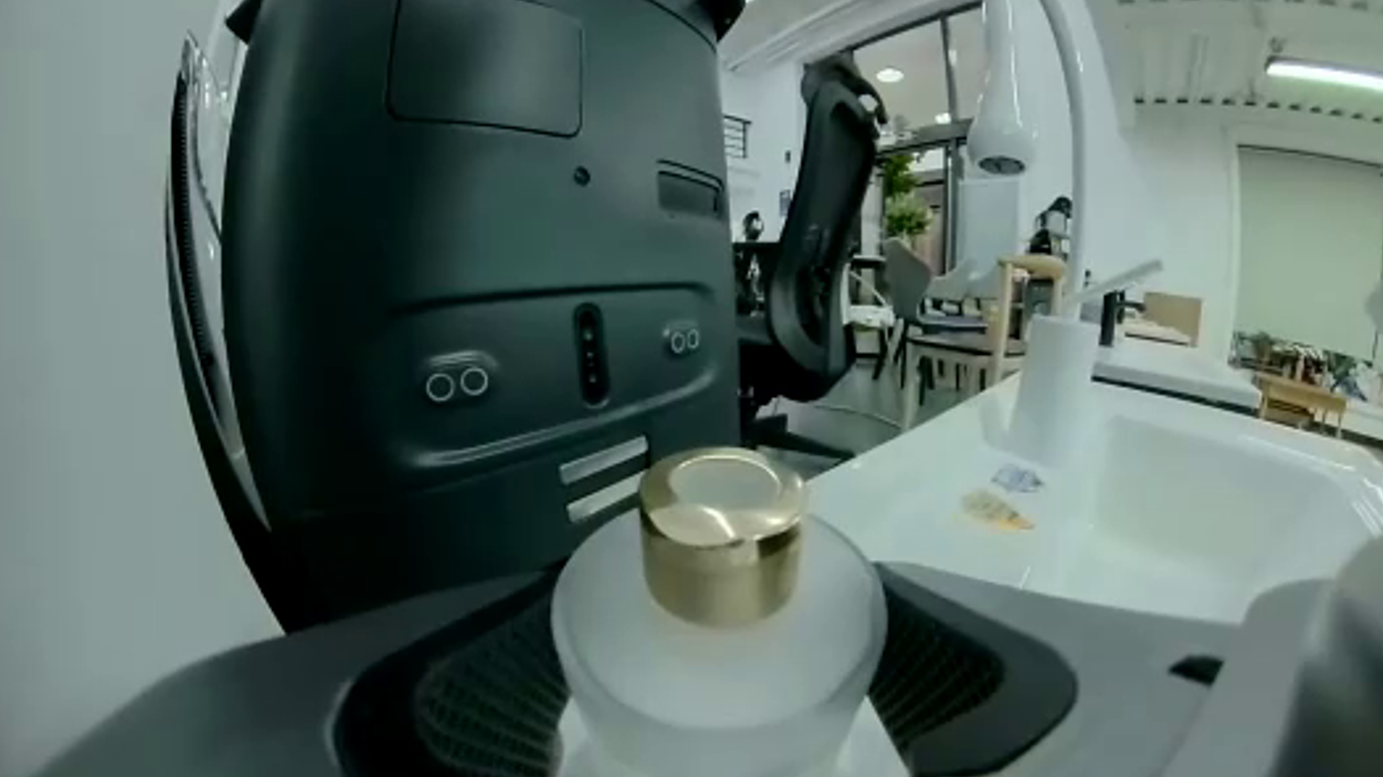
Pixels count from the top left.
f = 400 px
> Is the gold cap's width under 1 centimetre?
No.
